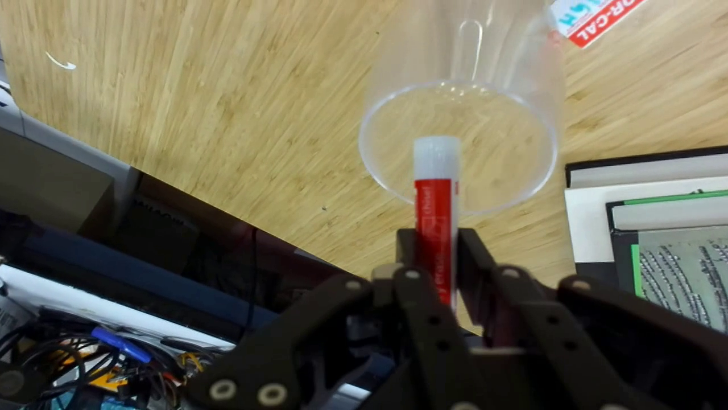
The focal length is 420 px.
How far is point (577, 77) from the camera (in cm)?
28.8
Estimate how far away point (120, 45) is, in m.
0.351
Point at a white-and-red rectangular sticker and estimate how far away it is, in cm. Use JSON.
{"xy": [587, 17], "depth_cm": 25.3}
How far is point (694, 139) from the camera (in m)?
0.309
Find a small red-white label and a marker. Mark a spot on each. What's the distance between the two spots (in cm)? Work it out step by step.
Small red-white label: at (433, 208), depth ≈ 15.5 cm
Marker: at (435, 148), depth ≈ 15.6 cm
Offset in the image plane ≈ 2.2 cm
Depth offset = 15.6 − 15.5 = 0.1 cm
Straight-line distance = √(offset in the image plane² + depth offset²) = √(2.2² + 0.1²) = 2.2 cm
